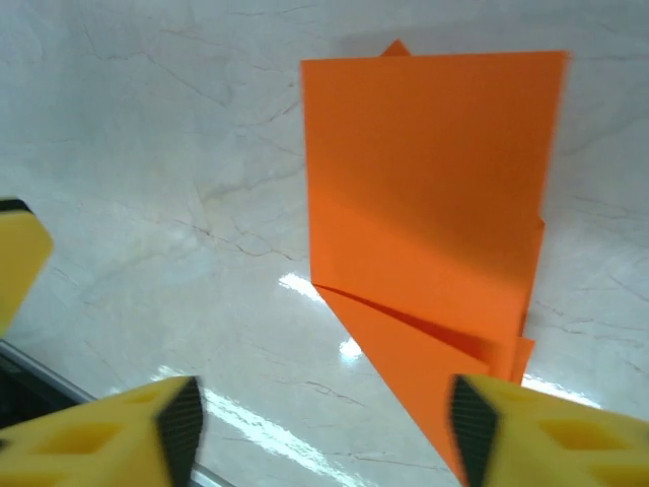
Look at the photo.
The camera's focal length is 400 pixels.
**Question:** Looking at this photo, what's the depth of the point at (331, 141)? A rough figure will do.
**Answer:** 7 inches

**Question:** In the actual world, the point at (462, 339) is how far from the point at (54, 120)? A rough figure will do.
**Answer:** 11 inches

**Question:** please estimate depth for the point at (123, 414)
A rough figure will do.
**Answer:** 3 inches

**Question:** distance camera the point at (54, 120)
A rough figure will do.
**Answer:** 10 inches

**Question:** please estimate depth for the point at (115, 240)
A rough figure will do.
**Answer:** 10 inches

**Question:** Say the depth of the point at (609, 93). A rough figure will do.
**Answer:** 5 inches

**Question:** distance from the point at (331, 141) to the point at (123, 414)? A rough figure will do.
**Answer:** 5 inches

